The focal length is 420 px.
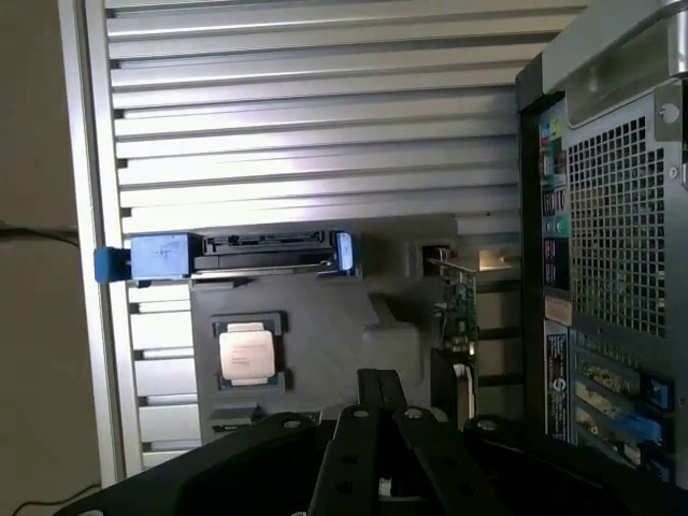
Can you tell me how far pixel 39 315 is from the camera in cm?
115.9

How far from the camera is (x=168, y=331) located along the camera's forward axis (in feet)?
1.128

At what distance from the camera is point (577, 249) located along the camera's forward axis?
10.74 inches

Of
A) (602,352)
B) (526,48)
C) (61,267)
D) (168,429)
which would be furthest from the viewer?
(61,267)

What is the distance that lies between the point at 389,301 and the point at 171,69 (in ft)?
0.828

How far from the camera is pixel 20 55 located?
111.4 cm

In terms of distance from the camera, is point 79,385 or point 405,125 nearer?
point 405,125

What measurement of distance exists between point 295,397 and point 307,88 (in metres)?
0.245

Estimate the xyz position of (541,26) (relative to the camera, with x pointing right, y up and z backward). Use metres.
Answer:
(0.154, 0.184, -0.326)

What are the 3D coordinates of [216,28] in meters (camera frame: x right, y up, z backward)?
(-0.100, 0.185, -0.331)

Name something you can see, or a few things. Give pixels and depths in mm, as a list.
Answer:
- cpu [246, 354]: 322 mm

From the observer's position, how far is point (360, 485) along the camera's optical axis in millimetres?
76

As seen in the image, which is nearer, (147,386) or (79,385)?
(147,386)

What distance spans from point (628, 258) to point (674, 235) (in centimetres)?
3.6

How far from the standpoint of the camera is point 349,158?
0.337 m

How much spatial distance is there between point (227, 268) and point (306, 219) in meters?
0.159

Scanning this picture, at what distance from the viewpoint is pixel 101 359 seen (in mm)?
341

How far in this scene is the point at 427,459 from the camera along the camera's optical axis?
8.6 centimetres
